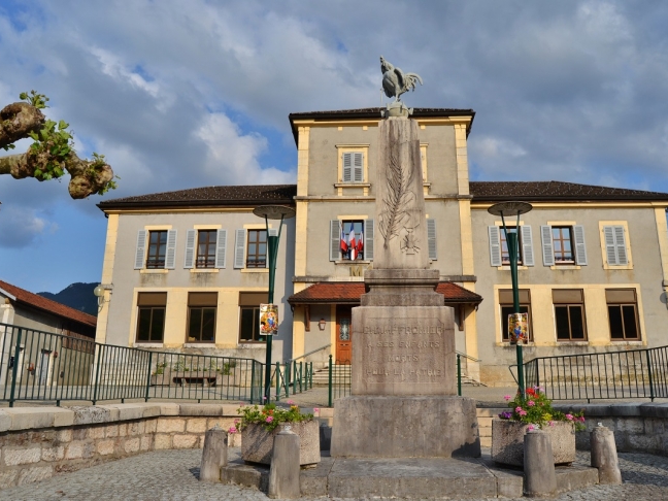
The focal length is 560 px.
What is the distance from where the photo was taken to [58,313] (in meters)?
25.6

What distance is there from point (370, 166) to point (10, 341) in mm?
18395

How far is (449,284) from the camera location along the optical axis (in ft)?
72.9

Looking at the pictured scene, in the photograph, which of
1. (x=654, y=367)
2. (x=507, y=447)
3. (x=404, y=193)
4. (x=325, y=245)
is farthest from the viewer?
(x=325, y=245)

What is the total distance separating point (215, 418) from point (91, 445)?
2.49 meters

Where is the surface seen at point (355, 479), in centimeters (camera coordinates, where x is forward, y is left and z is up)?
(562, -21, -229)

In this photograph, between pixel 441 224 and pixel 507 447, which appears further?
pixel 441 224

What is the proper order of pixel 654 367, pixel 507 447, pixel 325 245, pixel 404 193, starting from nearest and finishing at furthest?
pixel 507 447, pixel 404 193, pixel 654 367, pixel 325 245

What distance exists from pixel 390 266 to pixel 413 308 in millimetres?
790

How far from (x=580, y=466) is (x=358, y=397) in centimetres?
269

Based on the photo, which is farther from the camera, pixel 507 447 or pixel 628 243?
pixel 628 243

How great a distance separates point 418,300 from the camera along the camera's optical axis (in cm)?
758

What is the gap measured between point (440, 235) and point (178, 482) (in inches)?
708

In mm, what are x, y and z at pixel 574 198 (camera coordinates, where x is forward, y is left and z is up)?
(23685, -10179, 2202)

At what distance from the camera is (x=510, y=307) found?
2295 cm

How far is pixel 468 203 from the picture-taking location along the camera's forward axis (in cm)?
2320

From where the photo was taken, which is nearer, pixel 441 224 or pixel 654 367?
pixel 654 367

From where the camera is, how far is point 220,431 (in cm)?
646

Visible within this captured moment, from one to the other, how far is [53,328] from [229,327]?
8936 mm

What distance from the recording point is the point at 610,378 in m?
21.5

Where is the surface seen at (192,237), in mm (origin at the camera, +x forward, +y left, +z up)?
(24476, 6141, 560)

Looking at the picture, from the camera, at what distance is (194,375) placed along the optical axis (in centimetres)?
2184

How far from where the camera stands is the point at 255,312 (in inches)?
925
